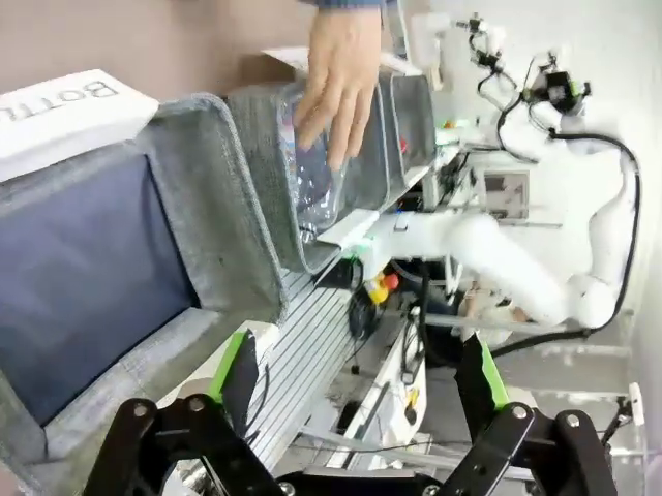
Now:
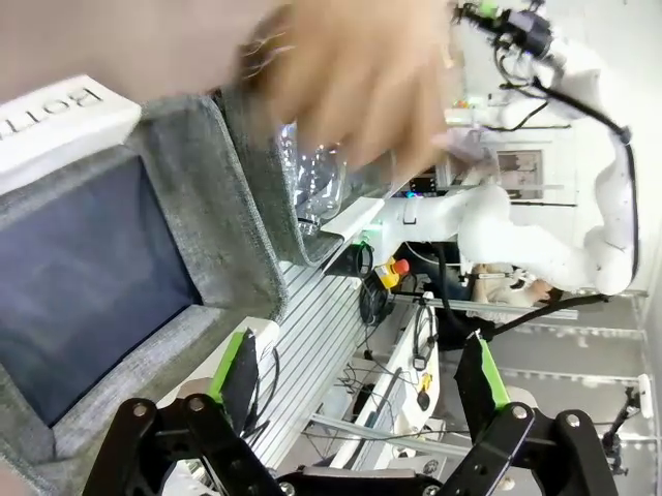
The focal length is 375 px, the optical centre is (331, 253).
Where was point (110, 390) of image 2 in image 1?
[105, 390]
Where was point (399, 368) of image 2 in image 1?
[388, 382]
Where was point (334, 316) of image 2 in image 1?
[325, 328]
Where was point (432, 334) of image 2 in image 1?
[420, 349]
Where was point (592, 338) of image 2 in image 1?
[577, 356]
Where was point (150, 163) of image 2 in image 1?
[156, 162]
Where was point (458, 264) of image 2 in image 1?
[444, 283]
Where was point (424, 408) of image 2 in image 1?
[412, 422]
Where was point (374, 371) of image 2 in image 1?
[360, 387]
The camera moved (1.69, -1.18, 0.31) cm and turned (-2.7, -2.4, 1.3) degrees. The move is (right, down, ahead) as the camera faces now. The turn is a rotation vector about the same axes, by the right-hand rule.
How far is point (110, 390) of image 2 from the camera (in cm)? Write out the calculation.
In image 1: (105, 390)
Lens distortion: too large to triangulate
Depth ≈ 28.4 cm
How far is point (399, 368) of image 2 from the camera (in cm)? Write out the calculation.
In image 1: (388, 382)
Lens distortion: small
With the camera's turn undone = (388, 382) rotated by (2.7, 2.4, -1.3) degrees = (406, 362)
Parallax in x = 406 − 399 = 7 px, too small to triangulate
Depth ≈ 106.2 cm
